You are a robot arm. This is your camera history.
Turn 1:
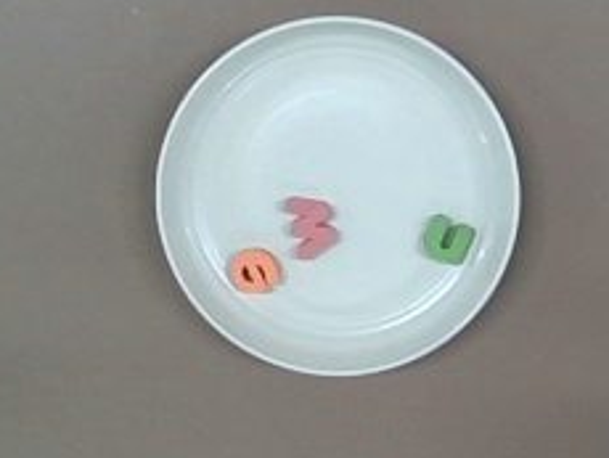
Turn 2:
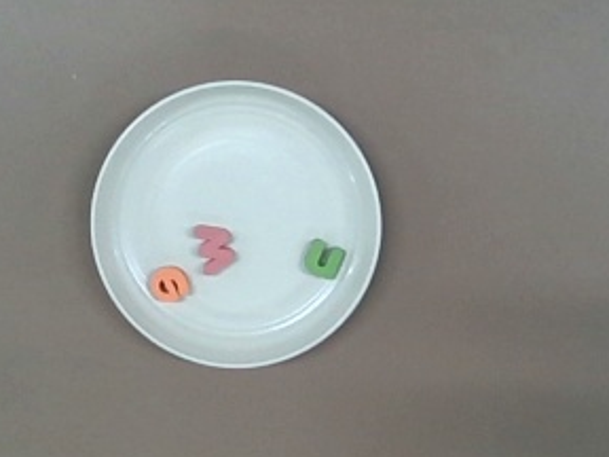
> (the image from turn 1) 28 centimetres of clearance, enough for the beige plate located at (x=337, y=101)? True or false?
True
